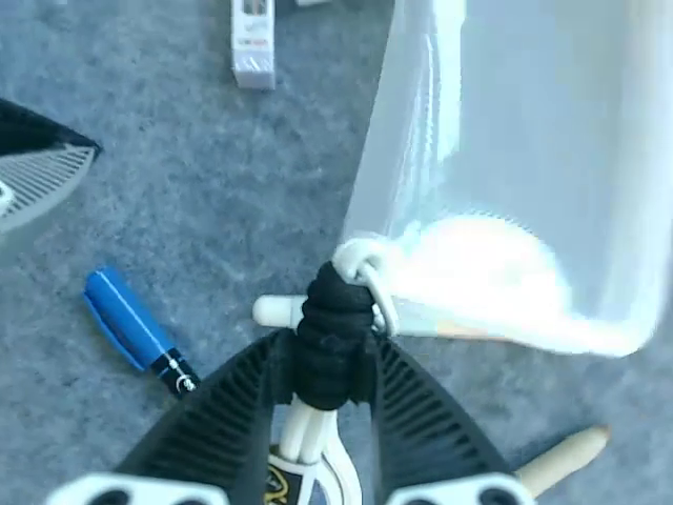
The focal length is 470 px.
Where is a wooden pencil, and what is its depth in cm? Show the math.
Location: (557, 458)
Edges: (557, 444), (574, 471)
Apparent span = √((574 - 557)² + (471 - 444)²) = 32 px
True span ≈ 1.3 cm
Depth = focal length × true span / apparent span = 470 × 1.3 / 32 = 19.1 cm
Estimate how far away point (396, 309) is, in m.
0.19
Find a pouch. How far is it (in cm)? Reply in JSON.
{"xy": [515, 158], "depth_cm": 20.7}
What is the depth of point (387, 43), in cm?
21.0
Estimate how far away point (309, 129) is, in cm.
20.2
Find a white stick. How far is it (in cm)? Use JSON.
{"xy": [276, 309], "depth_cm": 18.2}
